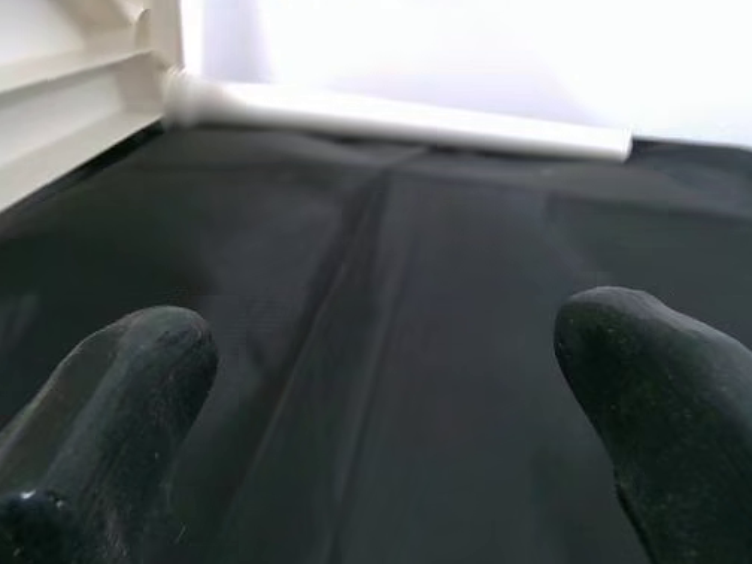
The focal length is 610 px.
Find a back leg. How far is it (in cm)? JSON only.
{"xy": [409, 121], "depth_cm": 53.5}
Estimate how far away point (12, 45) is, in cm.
31.2
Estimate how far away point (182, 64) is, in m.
0.503
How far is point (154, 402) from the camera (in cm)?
7.5
